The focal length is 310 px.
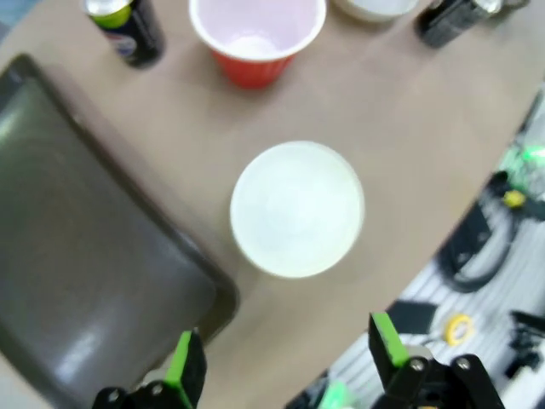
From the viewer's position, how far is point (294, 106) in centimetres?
29.8

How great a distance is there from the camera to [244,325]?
0.300 m

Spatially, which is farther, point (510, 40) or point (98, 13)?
point (510, 40)

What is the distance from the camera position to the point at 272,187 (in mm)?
253

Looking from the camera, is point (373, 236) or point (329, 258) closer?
point (329, 258)

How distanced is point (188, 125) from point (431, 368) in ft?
0.910

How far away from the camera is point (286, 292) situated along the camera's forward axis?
0.999 ft

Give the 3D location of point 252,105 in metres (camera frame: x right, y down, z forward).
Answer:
(-0.019, -0.102, 0.293)

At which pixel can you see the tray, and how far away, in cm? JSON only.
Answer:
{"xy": [85, 256], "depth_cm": 27.3}

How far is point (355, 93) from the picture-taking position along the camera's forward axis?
11.98 inches

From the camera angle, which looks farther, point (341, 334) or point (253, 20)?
point (341, 334)

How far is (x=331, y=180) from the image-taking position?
0.258 metres

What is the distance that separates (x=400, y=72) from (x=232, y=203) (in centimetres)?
24.4

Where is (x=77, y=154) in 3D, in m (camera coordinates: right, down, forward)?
(-0.199, -0.056, 0.270)

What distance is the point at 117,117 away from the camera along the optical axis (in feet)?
0.908

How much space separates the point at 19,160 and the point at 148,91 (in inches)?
6.75

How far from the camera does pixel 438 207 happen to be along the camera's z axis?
323mm

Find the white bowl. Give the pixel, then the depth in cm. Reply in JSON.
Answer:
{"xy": [297, 210], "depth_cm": 25.8}

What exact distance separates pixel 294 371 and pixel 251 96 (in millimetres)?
294
